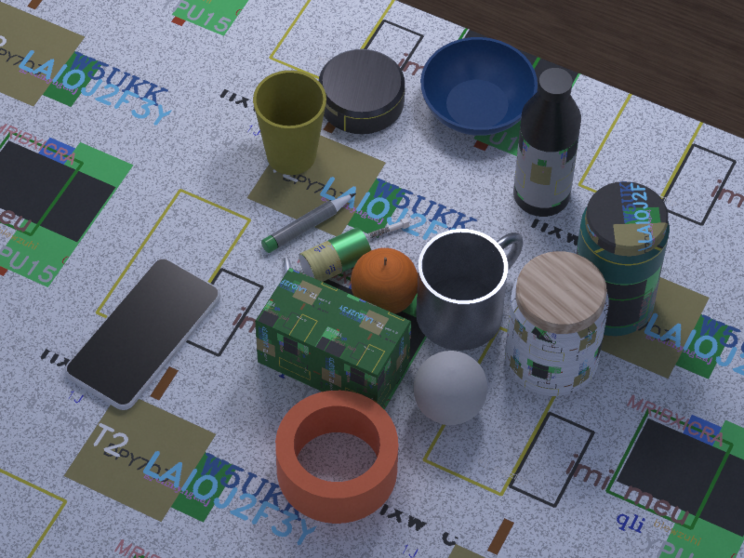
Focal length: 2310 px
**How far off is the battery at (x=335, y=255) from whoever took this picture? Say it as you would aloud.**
Seven feet.

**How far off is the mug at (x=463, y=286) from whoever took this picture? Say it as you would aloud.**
Seven feet.

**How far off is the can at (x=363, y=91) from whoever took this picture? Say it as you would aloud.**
Seven feet.

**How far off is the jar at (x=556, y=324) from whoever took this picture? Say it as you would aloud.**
Seven feet.

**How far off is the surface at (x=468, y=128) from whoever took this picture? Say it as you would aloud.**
Seven feet.

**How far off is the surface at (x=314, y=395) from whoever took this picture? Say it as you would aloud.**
Seven feet.

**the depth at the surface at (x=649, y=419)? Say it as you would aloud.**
Seven feet.

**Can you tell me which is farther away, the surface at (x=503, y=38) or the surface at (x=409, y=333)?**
The surface at (x=503, y=38).

